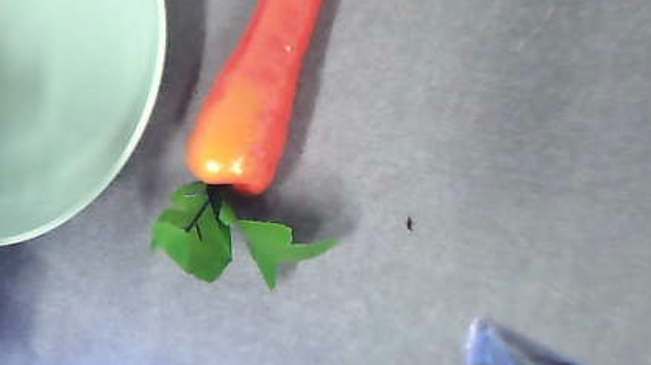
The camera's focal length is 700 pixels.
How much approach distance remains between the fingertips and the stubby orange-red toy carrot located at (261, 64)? 0.195 metres
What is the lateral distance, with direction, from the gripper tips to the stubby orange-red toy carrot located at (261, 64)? right: 0.013 metres
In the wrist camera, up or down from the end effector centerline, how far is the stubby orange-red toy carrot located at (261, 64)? up: 0.017 metres
